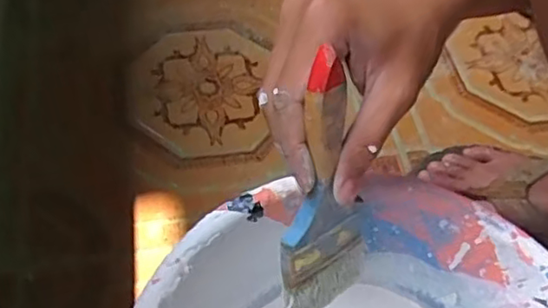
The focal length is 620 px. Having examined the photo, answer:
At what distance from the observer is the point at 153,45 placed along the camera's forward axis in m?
0.76

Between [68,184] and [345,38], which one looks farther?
[68,184]

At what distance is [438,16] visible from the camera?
344mm

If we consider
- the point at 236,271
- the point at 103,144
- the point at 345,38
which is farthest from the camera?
the point at 103,144

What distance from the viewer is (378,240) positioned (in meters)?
0.46

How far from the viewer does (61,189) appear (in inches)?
24.31

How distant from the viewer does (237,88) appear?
72.5 centimetres

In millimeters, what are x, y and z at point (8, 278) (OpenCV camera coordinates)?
(-239, 112, 549)

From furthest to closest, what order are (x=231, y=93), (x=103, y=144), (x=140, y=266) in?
(x=231, y=93) > (x=103, y=144) > (x=140, y=266)

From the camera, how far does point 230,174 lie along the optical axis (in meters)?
0.66

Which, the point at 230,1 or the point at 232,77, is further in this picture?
the point at 230,1

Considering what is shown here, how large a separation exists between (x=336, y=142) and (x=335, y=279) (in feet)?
0.35

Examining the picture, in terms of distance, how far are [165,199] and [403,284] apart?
0.26 m

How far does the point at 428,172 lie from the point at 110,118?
13.41 inches

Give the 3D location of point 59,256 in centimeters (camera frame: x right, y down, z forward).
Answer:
(-20.4, 9.7, 58.1)

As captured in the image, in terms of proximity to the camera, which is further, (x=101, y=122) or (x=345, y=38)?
(x=101, y=122)

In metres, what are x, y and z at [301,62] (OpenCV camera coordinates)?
(0.014, -0.046, 0.312)

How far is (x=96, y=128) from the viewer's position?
65.6 cm

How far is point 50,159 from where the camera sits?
0.62 metres

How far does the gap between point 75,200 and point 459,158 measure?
1.309ft

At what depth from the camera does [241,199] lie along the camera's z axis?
0.41 meters

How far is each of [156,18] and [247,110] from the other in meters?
0.19

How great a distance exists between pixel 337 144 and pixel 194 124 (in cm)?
38.6
